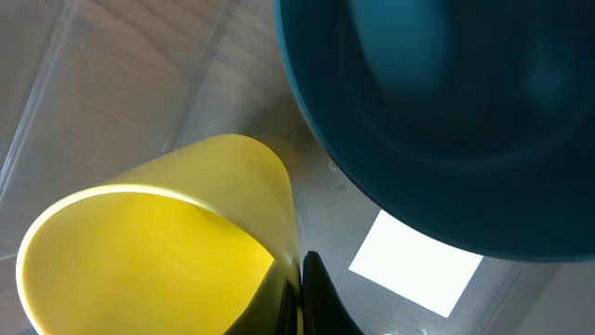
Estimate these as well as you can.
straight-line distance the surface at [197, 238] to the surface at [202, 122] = 8 cm
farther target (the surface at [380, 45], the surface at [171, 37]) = the surface at [171, 37]
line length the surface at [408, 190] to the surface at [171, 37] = 17 cm
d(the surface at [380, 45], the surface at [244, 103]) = 9 cm
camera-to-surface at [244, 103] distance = 19 cm
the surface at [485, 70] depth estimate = 16 cm
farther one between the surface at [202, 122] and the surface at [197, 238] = the surface at [202, 122]
